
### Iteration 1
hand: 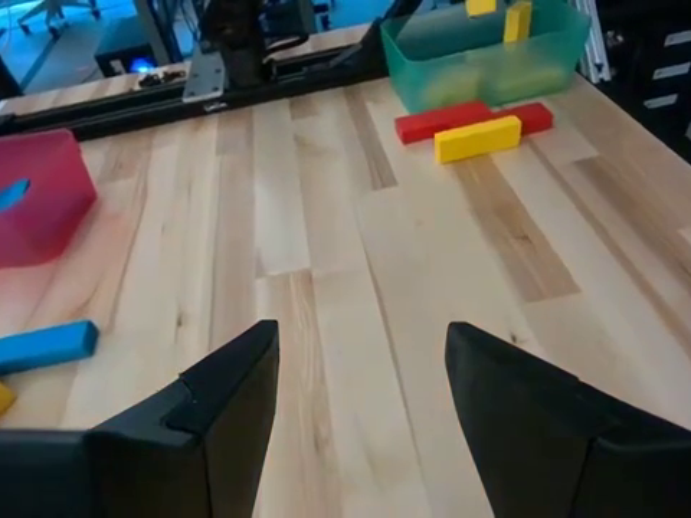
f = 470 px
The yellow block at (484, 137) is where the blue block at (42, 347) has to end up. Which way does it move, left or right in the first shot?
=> Right.
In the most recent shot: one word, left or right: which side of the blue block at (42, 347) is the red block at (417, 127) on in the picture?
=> Right.

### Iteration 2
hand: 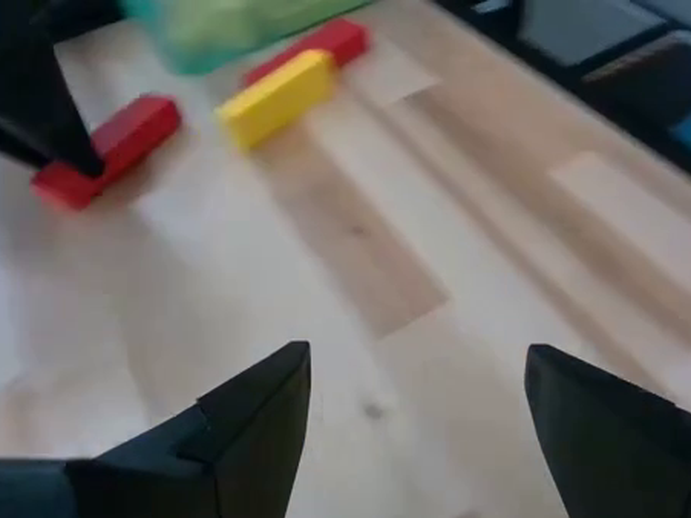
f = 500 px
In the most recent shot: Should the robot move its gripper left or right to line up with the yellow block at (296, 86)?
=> Left.
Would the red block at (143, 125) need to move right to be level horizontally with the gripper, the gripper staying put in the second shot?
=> Yes.
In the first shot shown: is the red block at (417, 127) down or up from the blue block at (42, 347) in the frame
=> Up.
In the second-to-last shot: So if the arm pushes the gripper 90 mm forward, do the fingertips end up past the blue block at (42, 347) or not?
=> No.
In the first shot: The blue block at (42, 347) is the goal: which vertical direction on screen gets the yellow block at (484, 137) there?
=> Down.
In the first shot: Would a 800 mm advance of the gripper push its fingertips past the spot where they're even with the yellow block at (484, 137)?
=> Yes.
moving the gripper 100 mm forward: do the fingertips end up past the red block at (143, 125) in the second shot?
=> No.
